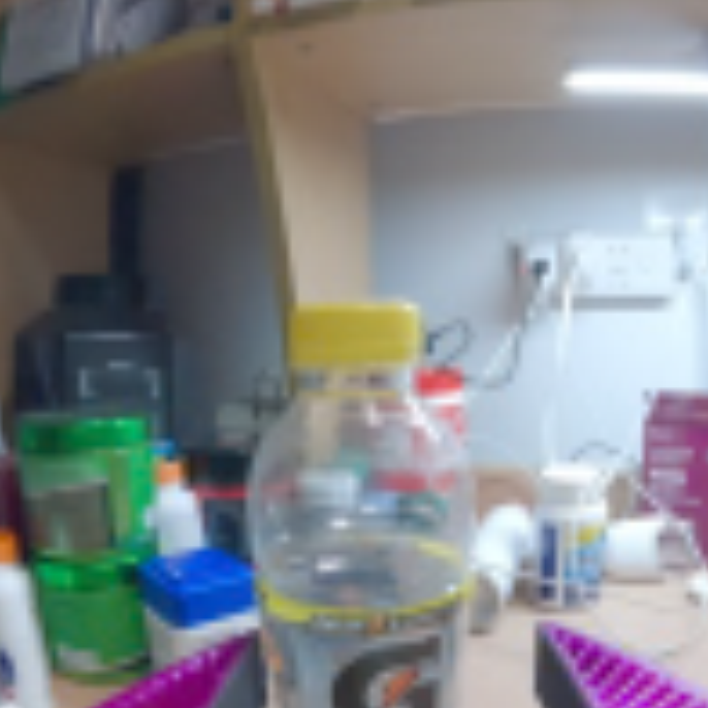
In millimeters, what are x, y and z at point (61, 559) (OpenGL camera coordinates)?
(-186, -126, -351)

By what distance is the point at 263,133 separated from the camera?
0.476m

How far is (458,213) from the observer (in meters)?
0.773

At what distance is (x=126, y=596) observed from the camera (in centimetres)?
36.2

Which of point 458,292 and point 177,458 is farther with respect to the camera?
point 458,292

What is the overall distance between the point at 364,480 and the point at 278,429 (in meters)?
0.034

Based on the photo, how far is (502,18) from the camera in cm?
40.9

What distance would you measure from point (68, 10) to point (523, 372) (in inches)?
25.54

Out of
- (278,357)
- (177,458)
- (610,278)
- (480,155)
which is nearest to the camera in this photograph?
(177,458)

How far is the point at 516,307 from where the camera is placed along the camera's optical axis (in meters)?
0.751

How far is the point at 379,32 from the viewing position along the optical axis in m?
0.442

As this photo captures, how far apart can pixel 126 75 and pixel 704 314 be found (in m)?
0.675

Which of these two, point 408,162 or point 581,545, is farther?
point 408,162

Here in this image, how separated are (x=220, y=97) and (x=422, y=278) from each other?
343mm

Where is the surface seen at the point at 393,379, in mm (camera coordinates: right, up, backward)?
(12, -7, -186)

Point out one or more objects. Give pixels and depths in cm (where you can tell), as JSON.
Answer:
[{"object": "green canister", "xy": [83, 523], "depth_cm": 34.9}, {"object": "clear sports-drink bottle", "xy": [372, 682]}]

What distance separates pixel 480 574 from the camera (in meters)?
0.436

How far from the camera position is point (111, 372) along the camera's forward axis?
55.8 cm
